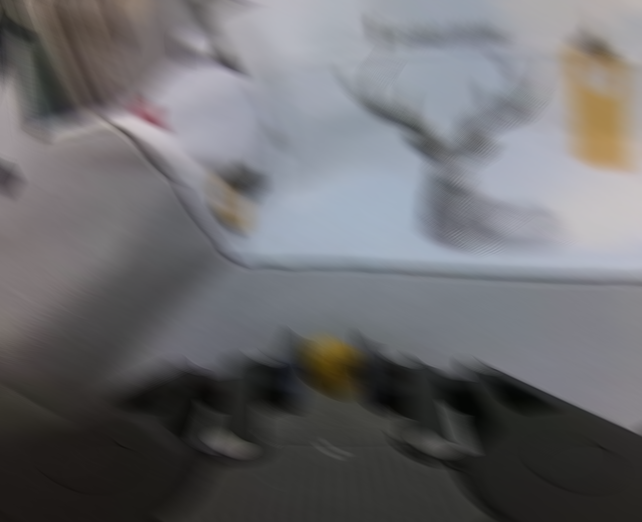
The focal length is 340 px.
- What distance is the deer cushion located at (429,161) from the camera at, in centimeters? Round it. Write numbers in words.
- Thirty-one centimetres
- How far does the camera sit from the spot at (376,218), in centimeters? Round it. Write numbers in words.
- Thirty-two centimetres
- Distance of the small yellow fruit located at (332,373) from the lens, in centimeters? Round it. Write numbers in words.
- Twelve centimetres
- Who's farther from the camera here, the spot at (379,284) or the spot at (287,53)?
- The spot at (287,53)
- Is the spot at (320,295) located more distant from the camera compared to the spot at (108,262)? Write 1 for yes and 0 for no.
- 1
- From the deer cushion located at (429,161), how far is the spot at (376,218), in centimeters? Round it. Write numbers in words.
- Eight centimetres
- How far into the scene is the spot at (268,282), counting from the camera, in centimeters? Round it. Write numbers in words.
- Thirty centimetres
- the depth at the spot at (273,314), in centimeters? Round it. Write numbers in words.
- Twenty-seven centimetres
